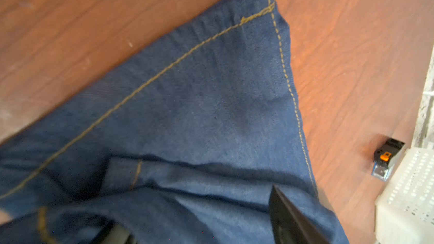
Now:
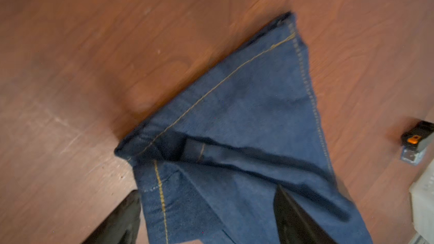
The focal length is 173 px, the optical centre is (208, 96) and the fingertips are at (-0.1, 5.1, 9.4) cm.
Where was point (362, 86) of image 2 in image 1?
[348, 103]
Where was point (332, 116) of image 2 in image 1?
[322, 133]
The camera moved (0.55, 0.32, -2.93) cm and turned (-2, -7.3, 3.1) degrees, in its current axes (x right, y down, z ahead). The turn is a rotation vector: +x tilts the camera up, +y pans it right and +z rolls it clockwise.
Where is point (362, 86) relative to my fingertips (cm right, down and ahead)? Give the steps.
Match in image 1: (348, 103)
Lens distortion: small
Corrected for the turn = (348, 103) rotated by (2, 7.3, -3.1) degrees = (389, 88)
Parallax in x = 389 - 362 = 27 px
Pixels from centre = 389 - 208 = 181 px
Depth = (focal length * move right - pixels from centre * move ahead) / parallax = (173 * 0.55 - 181 * (-2.93)) / 27 = (95.15 - (-530.33)) / 27 = 625.48 / 27 = 23.2 cm
Right of the camera = (x - centre x) * depth / focal length = (362 - 208) * 23.2 / 173 = 20.7 cm
Down from the camera = (y - centre y) * depth / focal length = (86 - 96) * 23.2 / 173 = -1.3 cm
Offset = (right, down, depth) - fingertips = (20.7, -1.3, 23.2) - (-0.1, 5.1, 9.4) = (20.8, -6.4, 13.8) cm
Between the fingers? no
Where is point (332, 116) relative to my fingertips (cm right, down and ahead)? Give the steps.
Match in image 1: (322, 133)
Lens distortion: small
Corrected for the turn = (322, 133) rotated by (2, 7.3, -3.1) degrees = (358, 123)
Parallax in x = 358 - 332 = 26 px
Pixels from centre = 358 - 208 = 150 px
Depth = (focal length * move right - pixels from centre * move ahead) / parallax = (173 * 0.55 - 150 * (-2.93)) / 26 = (95.15 - (-439.5)) / 26 = 534.65 / 26 = 20.6 cm
Right of the camera ~ 14.8 cm
Down from the camera ~ 2.2 cm
Offset = (right, down, depth) - fingertips = (14.8, 2.2, 20.6) - (-0.1, 5.1, 9.4) = (14.9, -2.9, 11.2) cm
Between the fingers? no
